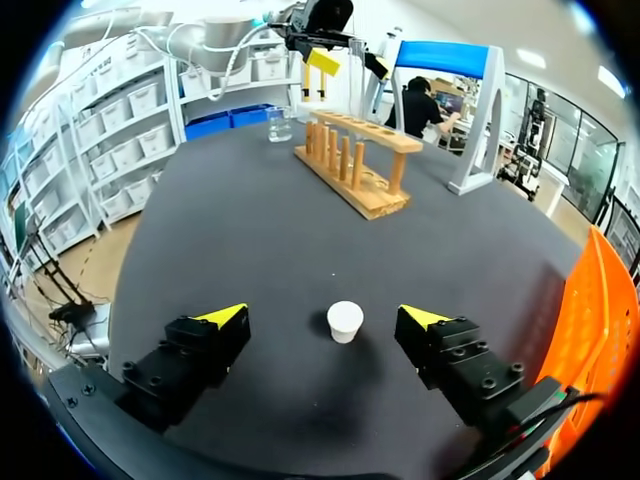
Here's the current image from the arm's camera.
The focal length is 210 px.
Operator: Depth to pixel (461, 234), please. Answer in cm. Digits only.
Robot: 21.2
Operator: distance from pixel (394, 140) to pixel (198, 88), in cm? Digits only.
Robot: 189.9
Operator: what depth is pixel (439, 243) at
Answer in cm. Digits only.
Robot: 20.2
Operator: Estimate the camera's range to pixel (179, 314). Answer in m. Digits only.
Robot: 0.138
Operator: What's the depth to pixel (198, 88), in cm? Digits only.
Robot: 122.7
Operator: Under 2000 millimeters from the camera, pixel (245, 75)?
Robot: yes
